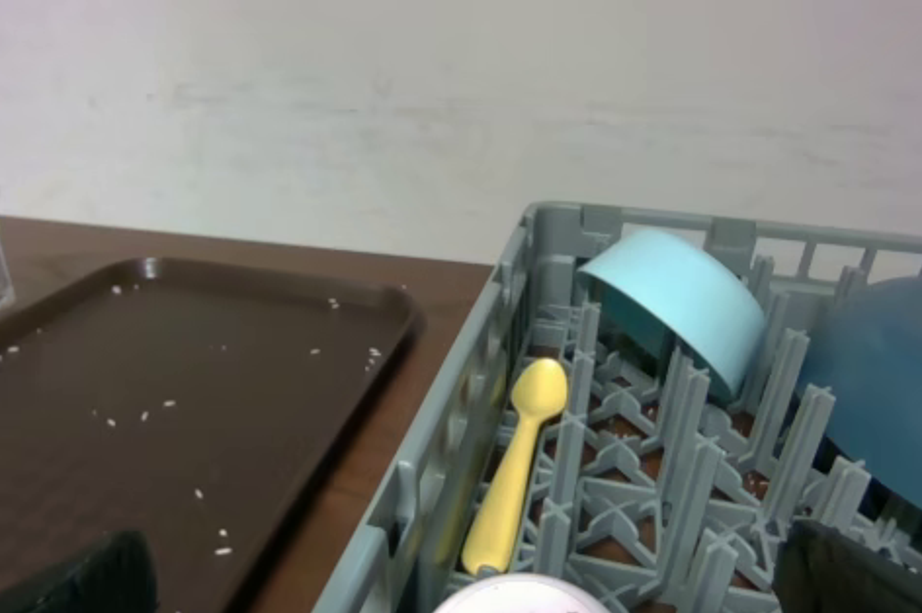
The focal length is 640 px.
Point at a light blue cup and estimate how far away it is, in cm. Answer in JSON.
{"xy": [674, 293], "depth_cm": 33.6}
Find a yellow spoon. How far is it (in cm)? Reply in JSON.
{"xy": [540, 393], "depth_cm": 37.8}
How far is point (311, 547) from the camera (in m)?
0.32
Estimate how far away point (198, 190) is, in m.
0.65
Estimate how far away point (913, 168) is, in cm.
50.1
